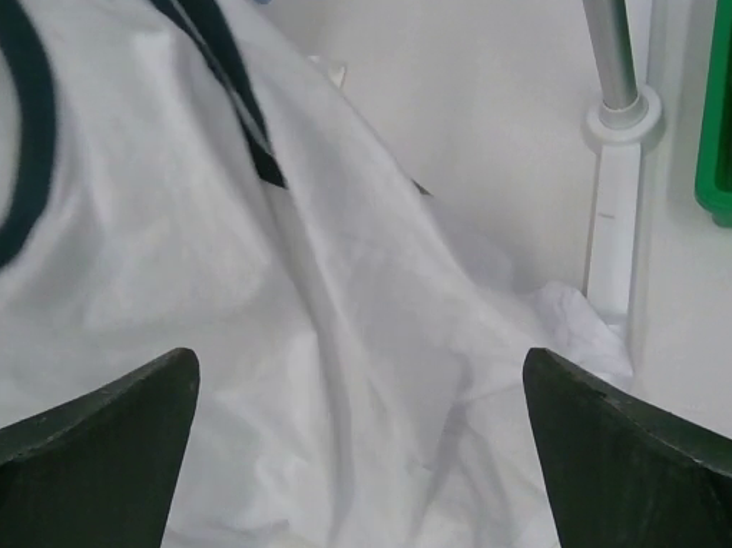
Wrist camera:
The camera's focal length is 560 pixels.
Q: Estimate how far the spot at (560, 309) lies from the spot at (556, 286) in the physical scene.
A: 20 mm
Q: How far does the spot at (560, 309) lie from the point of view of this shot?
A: 425 mm
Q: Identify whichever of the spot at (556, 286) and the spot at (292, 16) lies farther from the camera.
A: the spot at (292, 16)
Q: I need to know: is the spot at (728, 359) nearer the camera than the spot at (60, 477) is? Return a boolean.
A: false
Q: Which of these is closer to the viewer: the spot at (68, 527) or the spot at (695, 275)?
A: the spot at (68, 527)
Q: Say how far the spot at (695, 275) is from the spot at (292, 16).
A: 554 mm
